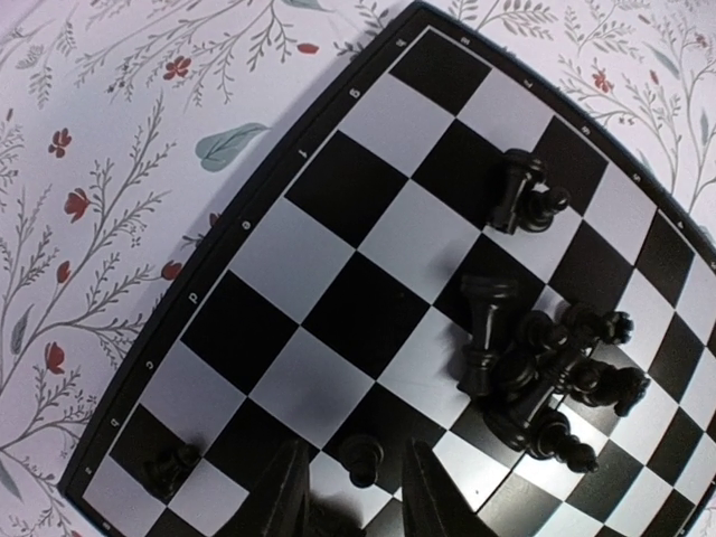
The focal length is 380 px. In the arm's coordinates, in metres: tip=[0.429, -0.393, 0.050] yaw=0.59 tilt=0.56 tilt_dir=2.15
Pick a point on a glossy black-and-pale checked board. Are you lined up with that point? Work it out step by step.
Glossy black-and-pale checked board: pixel (314, 321)
Where the gripper would land: (355, 425)
Offset right in the image ≈ -0.014 m
Offset up in the image ≈ 0.037 m
Image right, in the arm's axes = (cos(yaw), sin(yaw)) = (cos(0.59), sin(0.59)) = (0.831, 0.556)
Image up, in the arm's axes = (-sin(yaw), cos(yaw)) = (-0.556, 0.831)
Move = offset right × image right + offset up × image up = -0.014 × (0.831, 0.556) + 0.037 × (-0.556, 0.831) = (-0.032, 0.023) m
New position = tip + move = (0.429, -0.393) + (-0.032, 0.023) = (0.397, -0.370) m
Distance to move = √((-0.032)² + 0.023²) = 0.039 m
Lined up (within 0.02 m)? 0.039 ≥ 0.02, so no
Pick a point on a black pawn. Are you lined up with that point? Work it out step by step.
Black pawn: pixel (361, 452)
Where the gripper would land: (355, 425)
Offset right in the image ≈ 0.002 m
Offset up in the image ≈ -0.007 m
Image right, in the arm's axes = (cos(yaw), sin(yaw)) = (cos(0.59), sin(0.59)) = (0.831, 0.556)
Image up, in the arm's axes = (-sin(yaw), cos(yaw)) = (-0.556, 0.831)
Move = offset right × image right + offset up × image up = 0.002 × (0.831, 0.556) + (-0.007) × (-0.556, 0.831) = (0.006, -0.005) m
New position = tip + move = (0.429, -0.393) + (0.006, -0.005) = (0.435, -0.398) m
Distance to move = √(0.006² + (-0.005)²) = 0.008 m
Lined up (within 0.02 m)? 0.008 < 0.02, so yes
